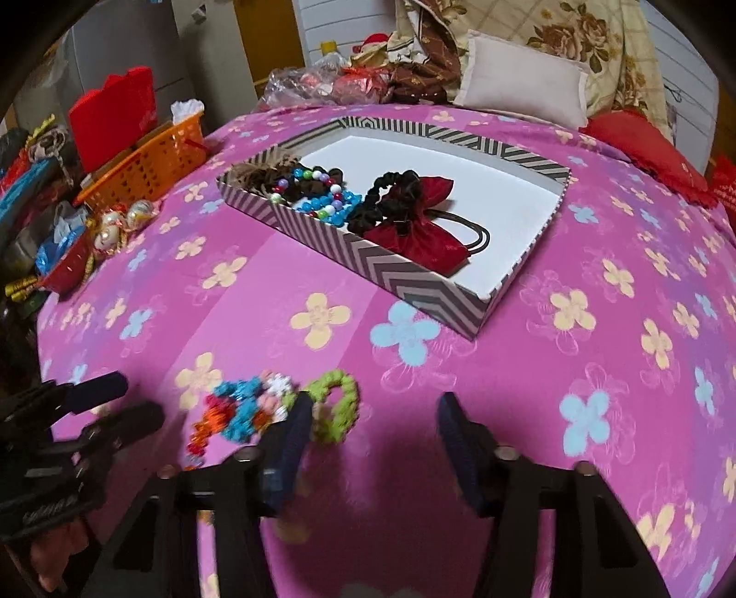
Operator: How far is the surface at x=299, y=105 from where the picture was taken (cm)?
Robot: about 63.0 centimeters
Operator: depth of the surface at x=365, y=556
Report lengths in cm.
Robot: about 9.5 centimeters
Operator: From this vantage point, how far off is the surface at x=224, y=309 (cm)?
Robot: about 19.1 centimeters
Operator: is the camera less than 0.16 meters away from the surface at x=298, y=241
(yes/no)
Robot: no
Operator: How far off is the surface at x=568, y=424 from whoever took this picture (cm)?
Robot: about 11.5 centimeters
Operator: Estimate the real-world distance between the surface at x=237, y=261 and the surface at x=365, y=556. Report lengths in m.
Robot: about 0.232 meters
